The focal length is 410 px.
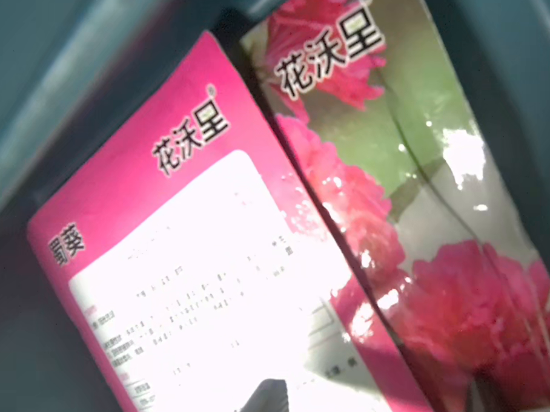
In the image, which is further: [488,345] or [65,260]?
[65,260]

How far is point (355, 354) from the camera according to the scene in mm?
104

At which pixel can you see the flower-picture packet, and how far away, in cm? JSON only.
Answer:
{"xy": [401, 198], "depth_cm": 9.1}

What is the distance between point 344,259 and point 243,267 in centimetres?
2.9

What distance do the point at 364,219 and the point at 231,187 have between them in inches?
1.45

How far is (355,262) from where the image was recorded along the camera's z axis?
10.0 centimetres

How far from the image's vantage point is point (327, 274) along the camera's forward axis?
10.4cm

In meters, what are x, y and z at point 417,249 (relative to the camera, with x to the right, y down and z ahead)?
(0.033, 0.010, 0.091)

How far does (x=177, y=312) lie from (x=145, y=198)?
0.032 meters

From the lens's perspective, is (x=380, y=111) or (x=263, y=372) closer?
(x=380, y=111)

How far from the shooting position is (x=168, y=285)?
0.132 metres

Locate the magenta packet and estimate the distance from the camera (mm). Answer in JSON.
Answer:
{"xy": [180, 248], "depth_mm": 126}

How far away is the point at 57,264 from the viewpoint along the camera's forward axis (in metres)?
0.157

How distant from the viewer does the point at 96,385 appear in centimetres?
15.8

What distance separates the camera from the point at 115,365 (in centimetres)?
15.3

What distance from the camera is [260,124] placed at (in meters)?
0.104

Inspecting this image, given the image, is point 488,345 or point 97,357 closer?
point 488,345

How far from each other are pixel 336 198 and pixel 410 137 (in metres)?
0.023

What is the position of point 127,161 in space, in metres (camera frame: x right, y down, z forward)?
(-0.040, -0.013, 0.130)
